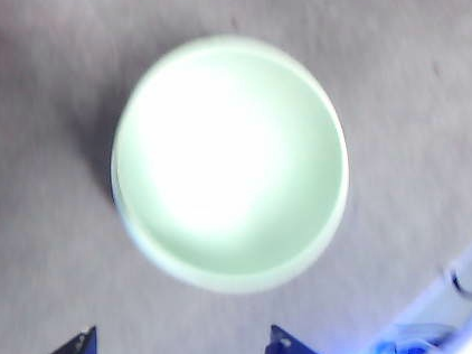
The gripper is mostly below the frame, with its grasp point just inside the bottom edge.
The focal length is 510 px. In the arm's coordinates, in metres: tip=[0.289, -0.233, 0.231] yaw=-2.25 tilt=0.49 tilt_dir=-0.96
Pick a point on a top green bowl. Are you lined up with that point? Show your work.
Top green bowl: pixel (230, 162)
Spot straight below the gripper: (137, 314)
Offset right in the picture ~ 0.068 m
Offset up in the picture ~ 0.110 m
Picture right, in the arm's axes = (cos(yaw), sin(yaw)) = (cos(-2.25), sin(-2.25)) = (-0.628, -0.778)
Picture up, in the arm's axes = (-sin(yaw), cos(yaw)) = (0.778, -0.628)
Move = offset right * picture right + offset up * picture up = 0.068 * (-0.628, -0.778) + 0.110 * (0.778, -0.628) = (0.043, -0.122) m
Goal = tip + move = (0.289, -0.233) + (0.043, -0.122) = (0.332, -0.355) m
Length of the move = sqrt(0.043**2 + (-0.122)**2) = 0.129 m
Lined up (within 0.02 m)? 0.129 >= 0.02, so no
